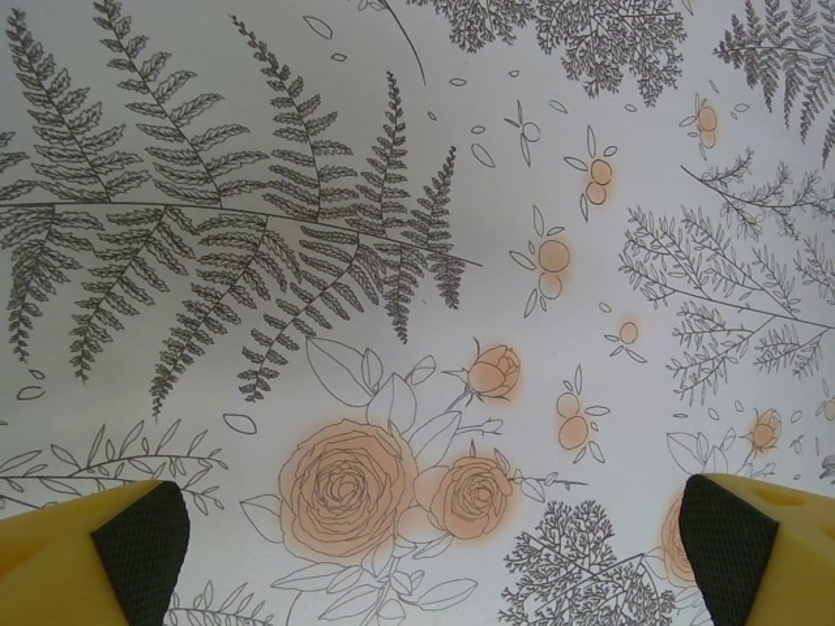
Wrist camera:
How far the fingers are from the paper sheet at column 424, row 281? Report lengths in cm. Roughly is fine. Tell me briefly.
approx 7 cm

